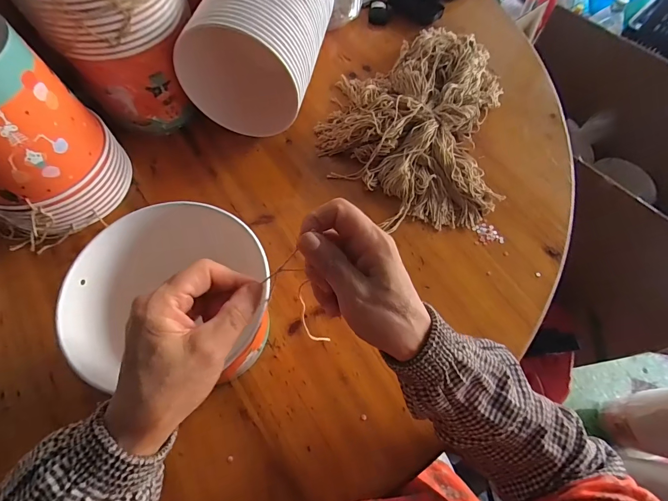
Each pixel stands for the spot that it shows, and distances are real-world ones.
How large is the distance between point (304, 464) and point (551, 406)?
0.764ft

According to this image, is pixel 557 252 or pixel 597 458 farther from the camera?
pixel 557 252

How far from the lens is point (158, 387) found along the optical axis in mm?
191

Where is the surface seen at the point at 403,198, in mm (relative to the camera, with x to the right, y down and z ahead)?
(96, -72, 478)

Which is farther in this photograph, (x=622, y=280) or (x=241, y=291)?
(x=622, y=280)

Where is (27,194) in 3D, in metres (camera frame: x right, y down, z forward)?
(-0.334, -0.061, 0.376)

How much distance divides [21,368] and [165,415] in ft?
1.011

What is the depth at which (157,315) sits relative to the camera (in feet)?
0.659

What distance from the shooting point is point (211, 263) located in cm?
22.9

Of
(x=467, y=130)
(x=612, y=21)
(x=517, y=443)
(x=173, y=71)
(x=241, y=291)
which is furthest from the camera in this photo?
(x=612, y=21)

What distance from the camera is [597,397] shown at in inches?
42.52

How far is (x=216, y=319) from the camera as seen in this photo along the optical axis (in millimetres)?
215

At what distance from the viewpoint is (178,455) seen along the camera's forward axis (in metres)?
0.343

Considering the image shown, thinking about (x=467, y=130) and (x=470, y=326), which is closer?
(x=470, y=326)

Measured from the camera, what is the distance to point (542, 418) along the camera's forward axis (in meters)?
0.277

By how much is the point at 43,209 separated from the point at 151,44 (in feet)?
0.754

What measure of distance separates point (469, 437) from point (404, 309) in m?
0.132

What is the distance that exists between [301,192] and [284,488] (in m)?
0.345

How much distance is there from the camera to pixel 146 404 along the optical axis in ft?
0.620

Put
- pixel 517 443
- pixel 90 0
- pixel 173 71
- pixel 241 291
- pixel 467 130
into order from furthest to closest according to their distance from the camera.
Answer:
pixel 467 130 > pixel 173 71 > pixel 90 0 > pixel 517 443 > pixel 241 291

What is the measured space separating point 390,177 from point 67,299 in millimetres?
385

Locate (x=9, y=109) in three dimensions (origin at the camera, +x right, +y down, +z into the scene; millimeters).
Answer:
(-300, -130, 319)

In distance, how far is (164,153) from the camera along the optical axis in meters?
0.510
